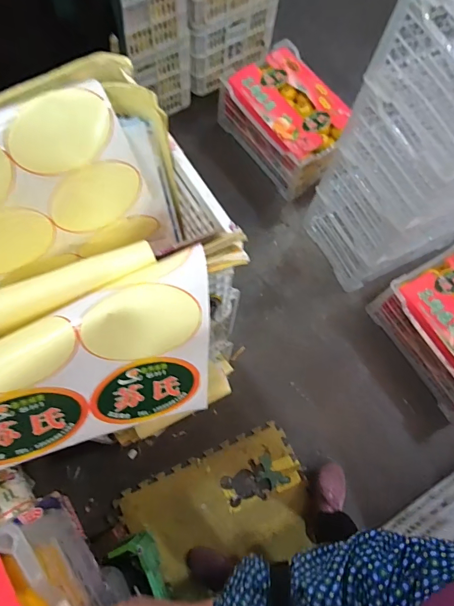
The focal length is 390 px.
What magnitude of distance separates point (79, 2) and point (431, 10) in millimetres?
772

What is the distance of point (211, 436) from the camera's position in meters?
1.312

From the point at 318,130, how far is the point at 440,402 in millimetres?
1114

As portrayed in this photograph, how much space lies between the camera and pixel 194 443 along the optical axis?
1305 millimetres

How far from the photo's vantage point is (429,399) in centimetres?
142.1

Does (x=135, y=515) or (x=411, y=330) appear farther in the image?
(x=411, y=330)

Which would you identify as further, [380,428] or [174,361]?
[380,428]

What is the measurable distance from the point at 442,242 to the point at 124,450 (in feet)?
4.603

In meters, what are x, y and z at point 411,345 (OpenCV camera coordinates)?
(0.652, 0.163, 1.421)

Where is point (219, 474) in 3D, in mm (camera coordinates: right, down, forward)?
(-26, 584, 1272)

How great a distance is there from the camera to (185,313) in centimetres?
46.8

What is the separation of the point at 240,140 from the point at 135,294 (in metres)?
1.542

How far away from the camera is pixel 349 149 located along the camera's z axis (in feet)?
4.196

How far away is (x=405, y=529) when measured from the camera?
3.768ft

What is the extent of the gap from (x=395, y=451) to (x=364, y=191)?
0.882 metres

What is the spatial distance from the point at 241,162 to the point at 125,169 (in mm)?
1314

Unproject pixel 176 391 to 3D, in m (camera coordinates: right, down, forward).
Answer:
(-0.067, 0.118, 0.503)

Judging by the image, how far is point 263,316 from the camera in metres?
1.482

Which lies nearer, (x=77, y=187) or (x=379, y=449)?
(x=77, y=187)

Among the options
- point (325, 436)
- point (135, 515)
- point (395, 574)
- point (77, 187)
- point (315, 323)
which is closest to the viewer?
point (395, 574)

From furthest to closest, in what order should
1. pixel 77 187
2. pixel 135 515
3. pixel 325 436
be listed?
pixel 325 436 > pixel 135 515 > pixel 77 187

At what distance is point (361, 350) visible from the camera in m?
1.499

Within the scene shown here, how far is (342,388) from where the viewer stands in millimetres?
1417
